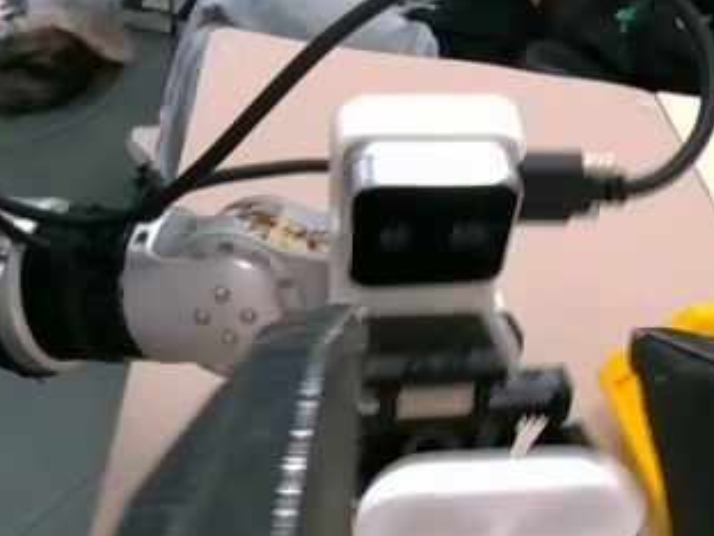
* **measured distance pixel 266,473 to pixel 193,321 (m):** 0.257
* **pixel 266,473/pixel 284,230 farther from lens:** pixel 284,230
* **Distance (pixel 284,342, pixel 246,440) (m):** 0.015
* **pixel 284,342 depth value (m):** 0.081
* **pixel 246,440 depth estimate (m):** 0.068
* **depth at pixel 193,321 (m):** 0.316
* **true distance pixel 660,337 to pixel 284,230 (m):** 0.236
